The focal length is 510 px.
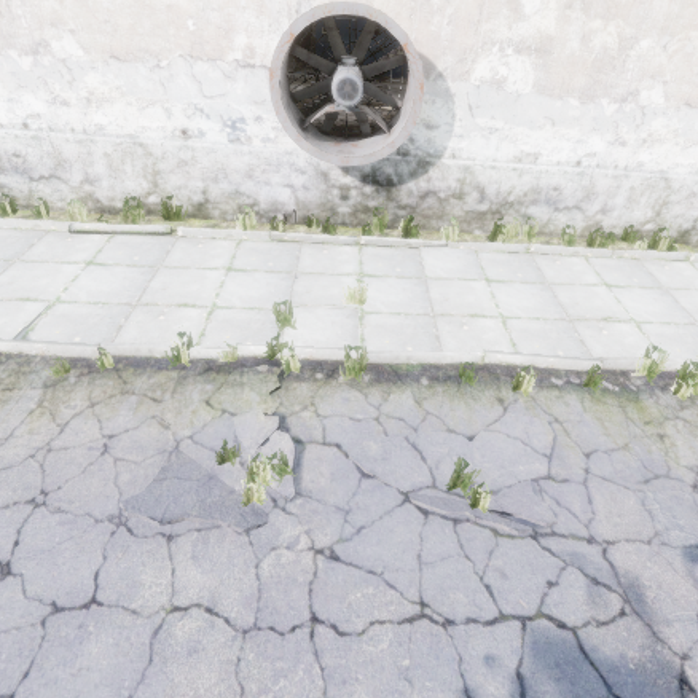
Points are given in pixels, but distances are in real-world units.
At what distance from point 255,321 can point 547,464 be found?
3.96 m

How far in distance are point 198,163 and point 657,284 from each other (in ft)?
25.9

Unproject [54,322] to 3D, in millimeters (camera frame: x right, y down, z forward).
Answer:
(-3597, -363, 6662)

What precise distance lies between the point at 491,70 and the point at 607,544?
22.1 ft

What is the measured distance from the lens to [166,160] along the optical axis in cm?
847

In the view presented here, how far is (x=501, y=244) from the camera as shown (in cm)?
856

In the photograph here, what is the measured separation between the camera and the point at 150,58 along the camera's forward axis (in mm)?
7509

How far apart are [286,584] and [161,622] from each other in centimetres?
89

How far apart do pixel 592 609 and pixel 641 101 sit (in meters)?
7.63

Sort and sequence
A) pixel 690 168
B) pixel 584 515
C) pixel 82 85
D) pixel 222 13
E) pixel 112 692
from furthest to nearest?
pixel 690 168 > pixel 82 85 > pixel 222 13 > pixel 584 515 > pixel 112 692

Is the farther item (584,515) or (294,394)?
(294,394)

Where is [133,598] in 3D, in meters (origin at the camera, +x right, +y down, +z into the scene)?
(-1.56, 1.81, 4.09)

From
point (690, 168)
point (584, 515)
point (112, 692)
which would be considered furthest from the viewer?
point (690, 168)

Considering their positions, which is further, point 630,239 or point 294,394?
point 630,239

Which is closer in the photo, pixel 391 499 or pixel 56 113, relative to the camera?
pixel 391 499

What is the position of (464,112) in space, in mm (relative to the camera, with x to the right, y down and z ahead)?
(1889, -3851, 7836)

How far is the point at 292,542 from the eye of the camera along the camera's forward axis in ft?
14.6

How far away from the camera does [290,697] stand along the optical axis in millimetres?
3602

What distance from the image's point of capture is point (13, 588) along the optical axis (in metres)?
4.15

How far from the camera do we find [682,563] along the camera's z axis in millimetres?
4304

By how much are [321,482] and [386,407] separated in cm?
118

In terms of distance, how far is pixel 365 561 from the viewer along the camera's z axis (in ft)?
14.1

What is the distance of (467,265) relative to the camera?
26.8 feet
